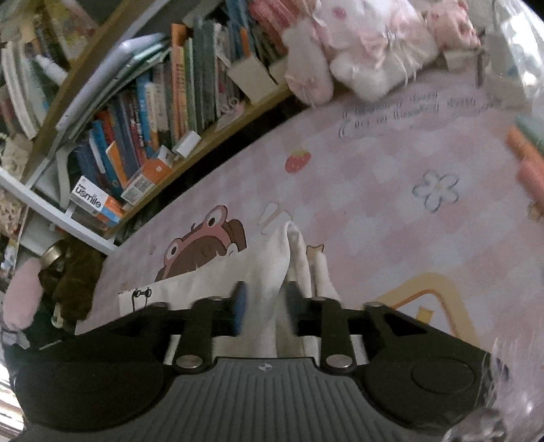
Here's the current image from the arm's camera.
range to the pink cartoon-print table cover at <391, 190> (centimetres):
20.8
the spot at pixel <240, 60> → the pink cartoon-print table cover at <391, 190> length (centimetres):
31.4
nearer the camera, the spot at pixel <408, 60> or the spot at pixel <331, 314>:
spot at pixel <331, 314>
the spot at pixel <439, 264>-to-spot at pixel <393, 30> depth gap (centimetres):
5.9
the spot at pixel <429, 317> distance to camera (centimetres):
13.9
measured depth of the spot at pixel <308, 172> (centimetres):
28.6
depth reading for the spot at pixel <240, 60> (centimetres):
35.2
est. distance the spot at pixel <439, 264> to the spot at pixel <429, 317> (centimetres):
3.9
